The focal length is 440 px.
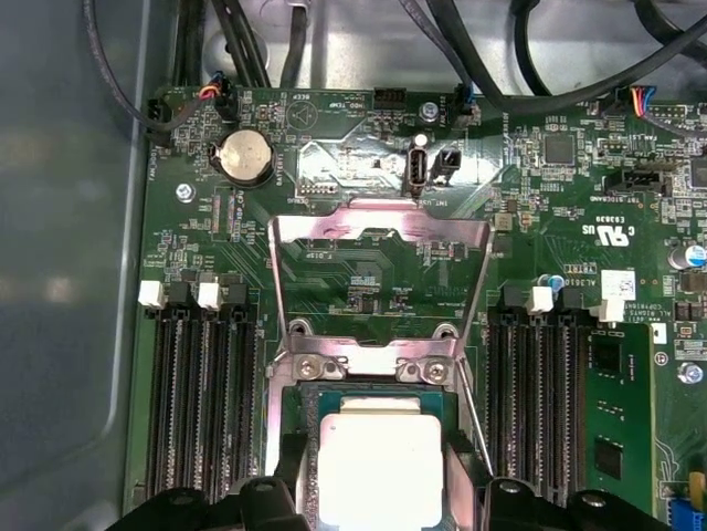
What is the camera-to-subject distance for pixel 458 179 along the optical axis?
171 mm

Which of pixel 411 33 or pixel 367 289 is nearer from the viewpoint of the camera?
pixel 367 289

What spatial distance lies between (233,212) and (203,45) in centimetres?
8.4

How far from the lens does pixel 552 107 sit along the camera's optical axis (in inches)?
6.52

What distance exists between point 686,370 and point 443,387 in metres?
0.092

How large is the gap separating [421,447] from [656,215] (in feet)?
0.418

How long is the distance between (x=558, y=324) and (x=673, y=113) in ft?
0.326

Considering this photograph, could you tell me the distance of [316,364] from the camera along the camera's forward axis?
158mm

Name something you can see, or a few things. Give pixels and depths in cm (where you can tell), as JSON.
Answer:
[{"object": "cover", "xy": [381, 226]}, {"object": "green board", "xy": [531, 221], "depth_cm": 17.0}]

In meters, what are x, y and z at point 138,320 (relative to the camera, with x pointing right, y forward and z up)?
(-0.080, 0.164, -0.019)

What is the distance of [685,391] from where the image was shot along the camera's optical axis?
0.536 feet

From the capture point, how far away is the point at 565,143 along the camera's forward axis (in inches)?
6.78

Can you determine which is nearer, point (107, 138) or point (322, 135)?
point (107, 138)

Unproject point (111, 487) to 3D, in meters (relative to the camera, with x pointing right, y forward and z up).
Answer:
(-0.086, 0.155, -0.078)

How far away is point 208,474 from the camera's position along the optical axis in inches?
6.28

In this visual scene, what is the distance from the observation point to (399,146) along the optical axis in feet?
0.566

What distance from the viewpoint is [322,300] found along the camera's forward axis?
16.7cm

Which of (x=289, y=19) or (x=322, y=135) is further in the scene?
(x=289, y=19)
